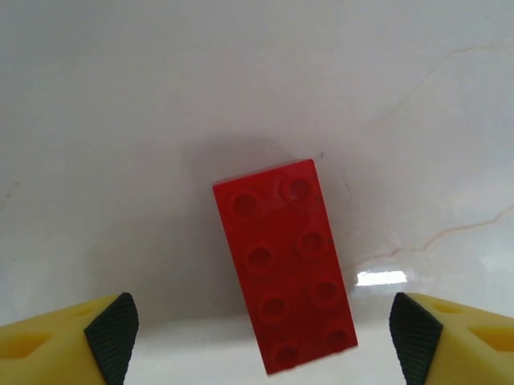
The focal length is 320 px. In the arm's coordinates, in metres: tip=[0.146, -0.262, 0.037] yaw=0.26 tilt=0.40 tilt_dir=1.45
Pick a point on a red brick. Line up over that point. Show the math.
Red brick: at (285, 265)
Going straight down, the gripper lands at: (261, 305)
Gap right in the image ≈ 0.007 m
Gap up in the image ≈ 0.013 m
Image right, in the arm's axes = (cos(yaw), sin(yaw)) = (cos(0.26), sin(0.26)) = (0.966, 0.257)
Image up, in the arm's axes = (-sin(yaw), cos(yaw)) = (-0.257, 0.966)
Move = gap right * image right + gap up * image up = 0.007 * (0.966, 0.257) + 0.013 * (-0.257, 0.966) = (0.003, 0.014) m
Target = tip + move = (0.146, -0.262) + (0.003, 0.014) = (0.149, -0.248) m
Distance to move = sqrt(0.003^2 + 0.014^2) = 0.014 m
Already lined up (within 0.02 m)? 0.014 < 0.02, so yes
